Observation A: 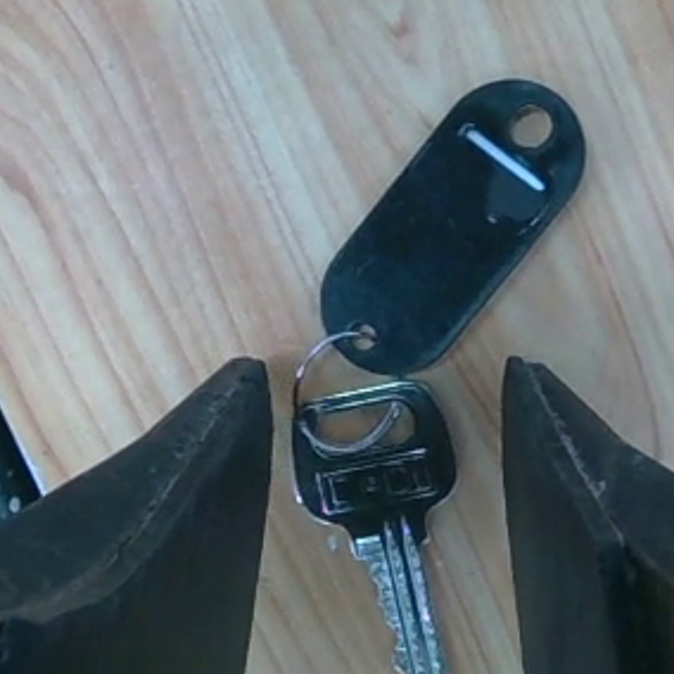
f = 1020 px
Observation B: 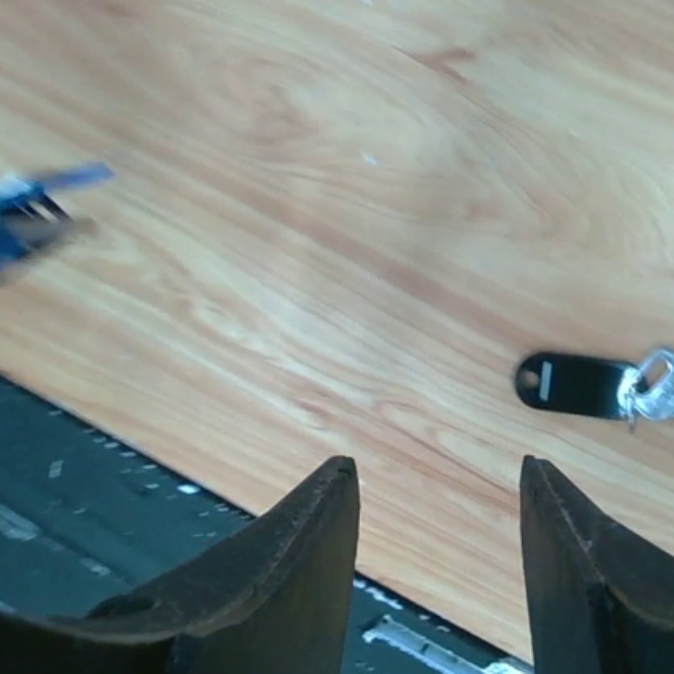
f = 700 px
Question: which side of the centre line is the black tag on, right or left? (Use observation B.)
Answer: right

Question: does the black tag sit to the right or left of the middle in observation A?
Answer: right

